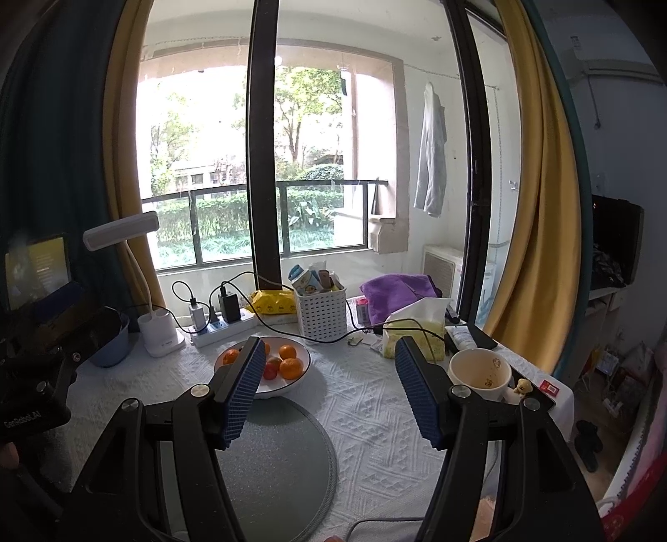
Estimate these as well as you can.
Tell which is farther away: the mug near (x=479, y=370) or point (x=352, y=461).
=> the mug near (x=479, y=370)
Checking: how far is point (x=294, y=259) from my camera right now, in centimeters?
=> 212.3 cm
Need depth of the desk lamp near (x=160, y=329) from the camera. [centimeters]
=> 50.1 cm
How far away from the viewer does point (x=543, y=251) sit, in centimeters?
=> 72.2 cm
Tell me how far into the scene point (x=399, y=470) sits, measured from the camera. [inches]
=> 9.5 in
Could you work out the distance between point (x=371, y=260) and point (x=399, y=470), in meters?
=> 2.116 m
